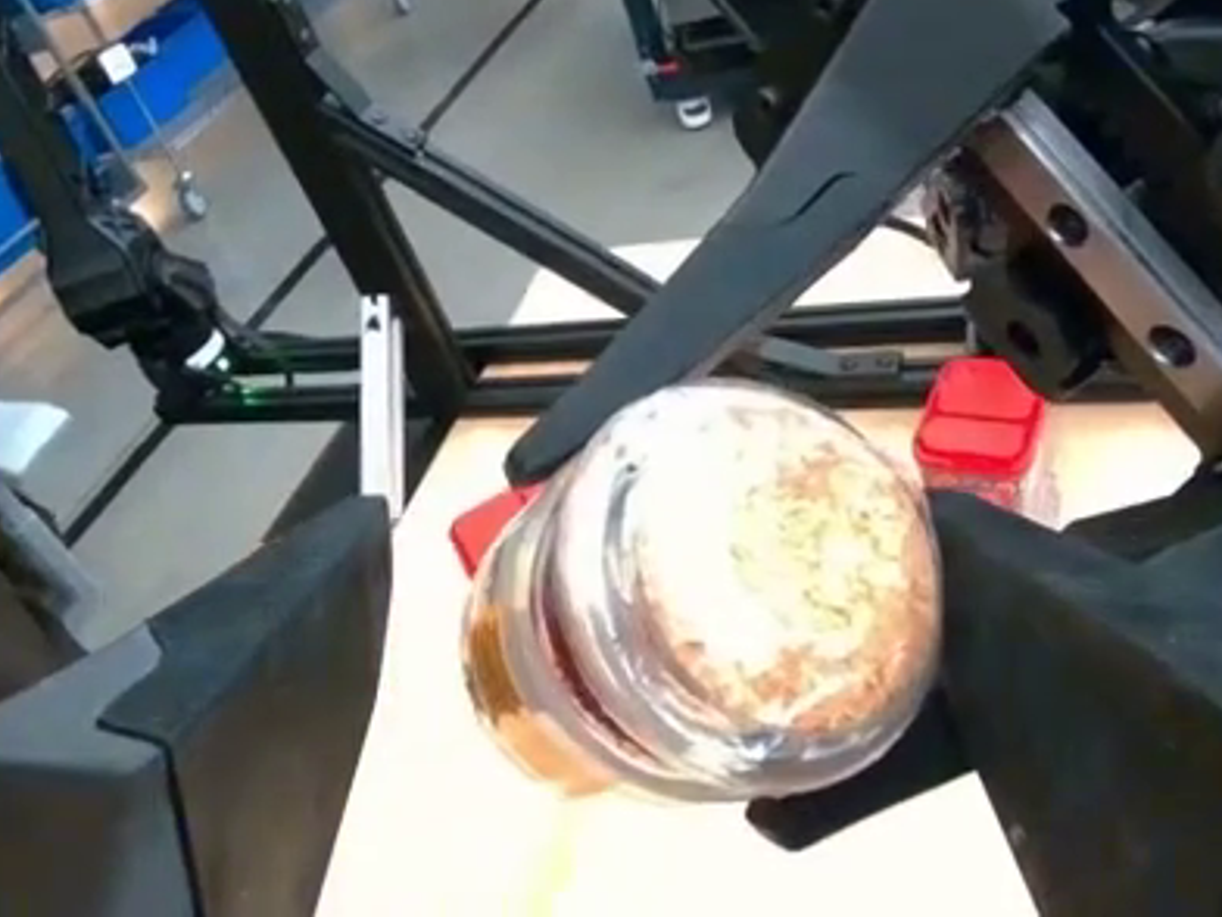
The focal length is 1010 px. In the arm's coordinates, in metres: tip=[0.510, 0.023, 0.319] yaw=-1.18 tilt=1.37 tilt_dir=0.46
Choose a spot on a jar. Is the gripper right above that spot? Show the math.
Jar: pixel (699, 625)
Going straight down, the gripper lands at: (651, 526)
Error right in the picture ≈ 0.005 m
Error up in the picture ≈ -0.022 m
Picture right, in the arm's axes = (cos(yaw), sin(yaw)) = (cos(-1.18), sin(-1.18)) = (0.381, -0.925)
Picture up, in the arm's axes = (-sin(yaw), cos(yaw)) = (0.925, 0.381)
Move = error right * picture right + error up * picture up = 0.005 * (0.381, -0.925) + (-0.022) * (0.925, 0.381) = (-0.018, -0.013) m
Target = tip + move = (0.510, 0.023) + (-0.018, -0.013) = (0.492, 0.010) m
Distance to move = sqrt((-0.018)^2 + (-0.013)^2) = 0.022 m
Lined up (within 0.02 m)? 0.022 >= 0.02, so no
